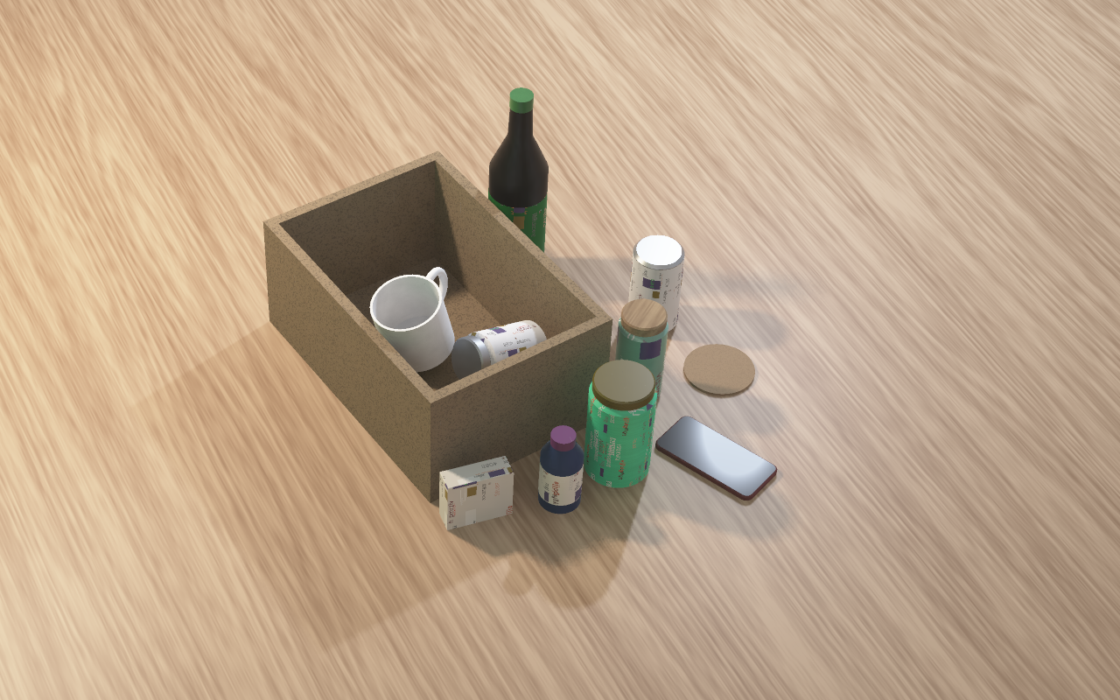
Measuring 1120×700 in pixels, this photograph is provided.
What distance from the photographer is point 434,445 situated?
2.579 m

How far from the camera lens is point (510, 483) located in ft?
8.519

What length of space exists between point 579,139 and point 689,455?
0.638m

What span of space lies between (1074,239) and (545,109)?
774mm

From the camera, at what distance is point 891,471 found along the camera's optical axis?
8.906 feet

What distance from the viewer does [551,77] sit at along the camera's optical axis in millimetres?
3263

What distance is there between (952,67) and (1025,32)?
159mm

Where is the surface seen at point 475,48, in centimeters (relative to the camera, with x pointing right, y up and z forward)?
(-12.7, 45.2, 330.7)

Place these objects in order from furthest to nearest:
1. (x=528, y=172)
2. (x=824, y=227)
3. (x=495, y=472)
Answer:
(x=824, y=227), (x=528, y=172), (x=495, y=472)

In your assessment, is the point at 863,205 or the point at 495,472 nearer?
the point at 495,472

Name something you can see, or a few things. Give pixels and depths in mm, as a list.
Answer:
- coaster (718,370): 2824 mm
- can (658,273): 2792 mm

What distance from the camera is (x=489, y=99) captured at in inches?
126.71

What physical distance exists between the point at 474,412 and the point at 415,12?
0.984 metres

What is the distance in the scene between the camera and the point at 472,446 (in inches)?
103.38

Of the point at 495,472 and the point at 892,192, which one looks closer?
the point at 495,472

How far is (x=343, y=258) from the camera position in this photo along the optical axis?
112.23 inches

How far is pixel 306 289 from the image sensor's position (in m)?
2.708

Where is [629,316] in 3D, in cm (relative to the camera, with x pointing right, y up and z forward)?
(8.5, 4.1, 269.8)
